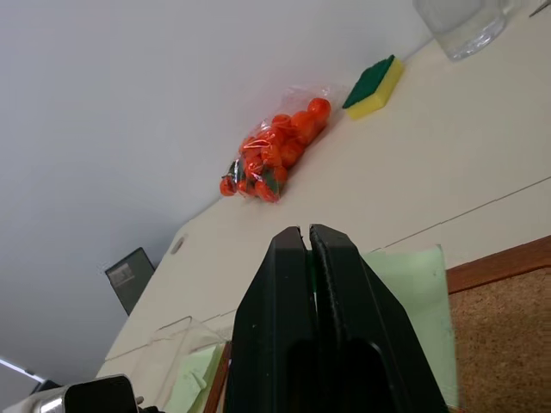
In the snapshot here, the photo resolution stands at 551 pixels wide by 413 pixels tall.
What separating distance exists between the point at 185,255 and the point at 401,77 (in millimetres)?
555

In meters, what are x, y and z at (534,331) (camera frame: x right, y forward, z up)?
(0.132, 0.166, -0.063)

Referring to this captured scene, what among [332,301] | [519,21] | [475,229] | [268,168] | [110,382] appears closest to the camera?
[332,301]

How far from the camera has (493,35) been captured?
0.403 m

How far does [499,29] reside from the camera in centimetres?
40.2

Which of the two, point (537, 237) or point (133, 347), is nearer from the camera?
point (537, 237)

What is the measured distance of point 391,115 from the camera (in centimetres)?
47.2

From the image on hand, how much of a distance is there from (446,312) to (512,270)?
0.130m

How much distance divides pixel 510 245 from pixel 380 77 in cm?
37.4

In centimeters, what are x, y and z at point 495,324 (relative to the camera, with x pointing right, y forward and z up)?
(12.2, 18.1, -6.5)

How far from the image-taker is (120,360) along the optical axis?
0.620m

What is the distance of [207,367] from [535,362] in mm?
306

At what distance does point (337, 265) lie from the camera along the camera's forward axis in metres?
0.072

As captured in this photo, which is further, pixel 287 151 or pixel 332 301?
pixel 287 151

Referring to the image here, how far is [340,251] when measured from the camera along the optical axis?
2.98 inches

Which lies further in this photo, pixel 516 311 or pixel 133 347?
pixel 133 347

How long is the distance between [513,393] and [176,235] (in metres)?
0.865

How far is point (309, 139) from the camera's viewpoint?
607 millimetres

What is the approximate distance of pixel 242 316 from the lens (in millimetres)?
69

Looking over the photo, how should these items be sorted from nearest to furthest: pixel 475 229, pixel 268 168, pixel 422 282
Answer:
pixel 422 282
pixel 475 229
pixel 268 168

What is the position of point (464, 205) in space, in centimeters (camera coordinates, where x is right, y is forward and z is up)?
(15.6, 26.8, 0.1)

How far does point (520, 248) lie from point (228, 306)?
1.120 ft

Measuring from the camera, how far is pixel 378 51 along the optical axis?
56.6 centimetres
